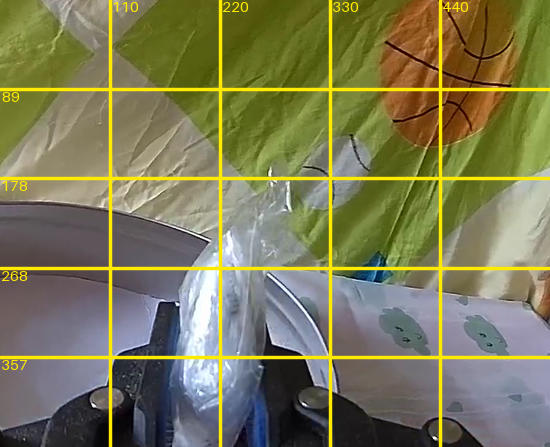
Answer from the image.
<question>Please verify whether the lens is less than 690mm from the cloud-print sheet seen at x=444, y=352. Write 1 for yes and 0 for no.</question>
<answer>1</answer>
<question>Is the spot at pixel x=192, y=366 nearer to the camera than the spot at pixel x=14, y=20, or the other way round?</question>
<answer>It looks like the spot at pixel x=192, y=366 is nearer.</answer>
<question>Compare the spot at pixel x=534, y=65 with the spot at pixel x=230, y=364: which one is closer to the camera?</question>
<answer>The spot at pixel x=230, y=364 is the nearer one.</answer>
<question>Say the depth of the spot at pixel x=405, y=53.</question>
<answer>Looks like 336mm.</answer>
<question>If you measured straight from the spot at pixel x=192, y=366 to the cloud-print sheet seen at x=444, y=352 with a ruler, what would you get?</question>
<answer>295mm or so.</answer>
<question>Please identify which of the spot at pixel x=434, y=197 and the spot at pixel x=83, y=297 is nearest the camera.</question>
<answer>The spot at pixel x=83, y=297 is the nearer one.</answer>
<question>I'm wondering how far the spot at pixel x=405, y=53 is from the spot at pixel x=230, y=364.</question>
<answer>I get 328mm.</answer>
